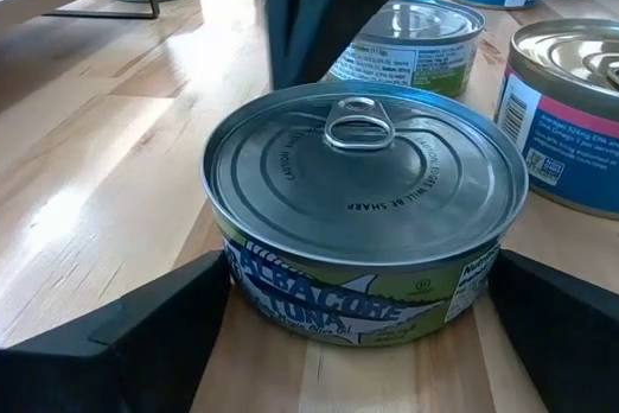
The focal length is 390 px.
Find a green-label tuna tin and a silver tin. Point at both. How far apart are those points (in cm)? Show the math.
Green-label tuna tin: at (364, 179), depth ≈ 9.6 cm
Silver tin: at (601, 109), depth ≈ 11.2 cm
Gap across the image ≈ 7.5 cm
Depth gap = 11.2 - 9.6 = 1.6 cm
Straight-line distance = √(gap across the image² + depth gap²) = √(7.5² + 1.6²) = 7.7 cm
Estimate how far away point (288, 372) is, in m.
0.094
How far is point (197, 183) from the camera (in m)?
0.147
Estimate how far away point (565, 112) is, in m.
0.121
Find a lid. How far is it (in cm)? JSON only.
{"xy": [414, 19], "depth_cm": 20.1}
